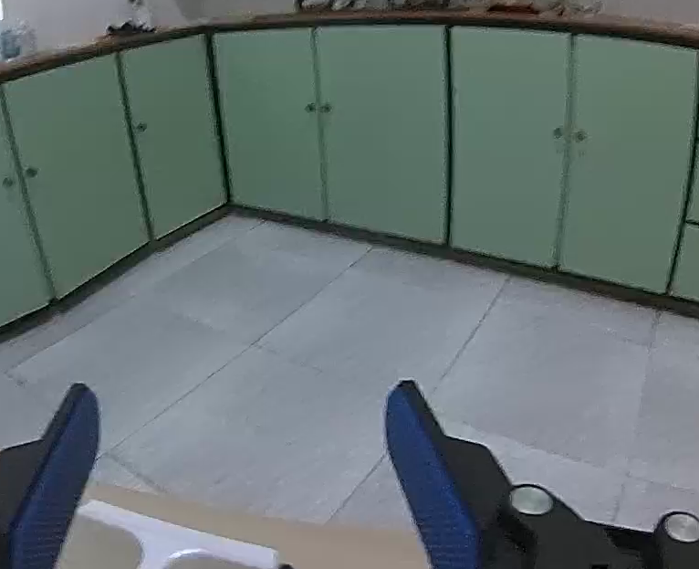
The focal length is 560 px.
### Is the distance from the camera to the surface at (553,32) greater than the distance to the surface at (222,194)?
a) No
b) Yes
a

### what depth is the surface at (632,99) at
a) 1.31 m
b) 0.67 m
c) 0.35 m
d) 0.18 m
a

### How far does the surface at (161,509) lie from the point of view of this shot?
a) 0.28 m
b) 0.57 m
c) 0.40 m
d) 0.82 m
c

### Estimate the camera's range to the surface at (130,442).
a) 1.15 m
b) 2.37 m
a

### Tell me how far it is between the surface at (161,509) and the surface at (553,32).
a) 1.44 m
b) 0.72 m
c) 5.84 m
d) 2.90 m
a

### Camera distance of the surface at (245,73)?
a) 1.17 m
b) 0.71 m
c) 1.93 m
c

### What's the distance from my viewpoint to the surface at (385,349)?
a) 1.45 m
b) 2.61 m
a

